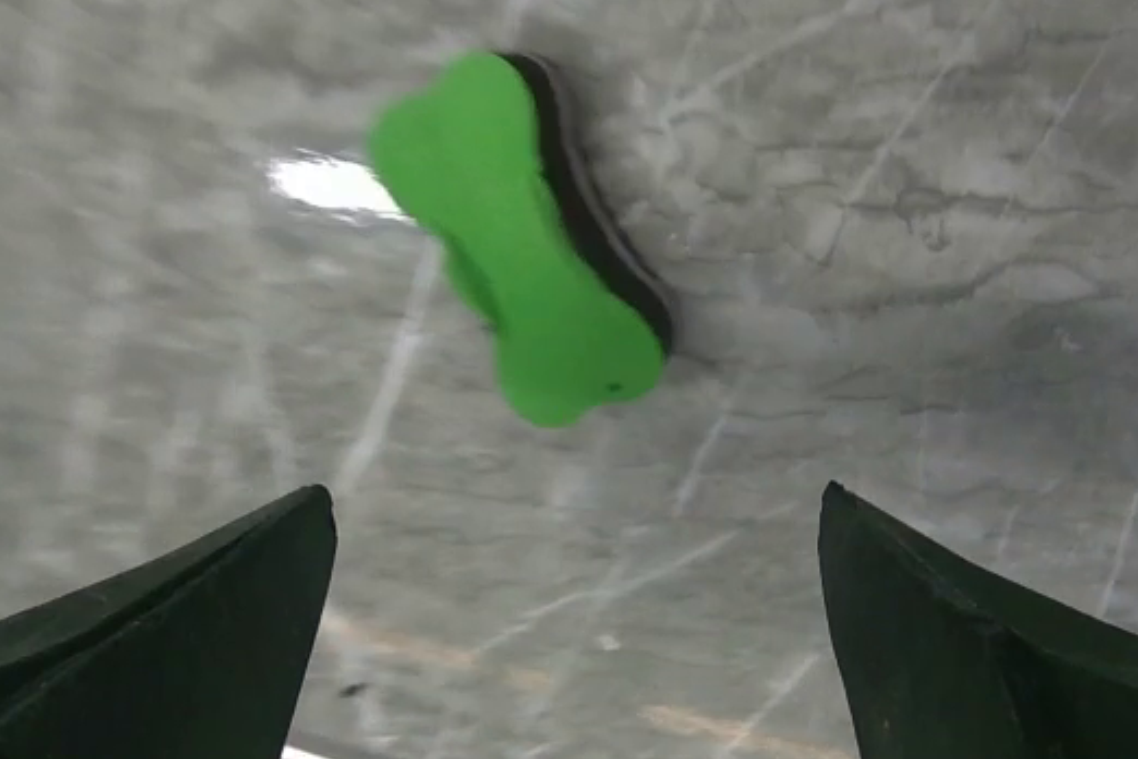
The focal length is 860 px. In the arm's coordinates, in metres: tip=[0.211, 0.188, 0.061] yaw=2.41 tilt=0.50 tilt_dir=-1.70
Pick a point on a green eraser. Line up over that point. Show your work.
Green eraser: pixel (476, 155)
Spot straight below the gripper: (649, 383)
Offset right in the picture ≈ -0.030 m
Offset up in the picture ≈ 0.053 m
Picture right, in the arm's axes = (cos(yaw), sin(yaw)) = (cos(2.41), sin(2.41)) = (-0.744, 0.668)
Picture up, in the arm's axes = (-sin(yaw), cos(yaw)) = (-0.668, -0.744)
Move = offset right * picture right + offset up * picture up = -0.030 * (-0.744, 0.668) + 0.053 * (-0.668, -0.744) = (-0.013, -0.059) m
Target = tip + move = (0.211, 0.188) + (-0.013, -0.059) = (0.198, 0.129) m
Distance to move = sqrt((-0.013)^2 + (-0.059)^2) = 0.060 m
Lined up before moving (within 0.02 m)? 0.060 >= 0.02, so no
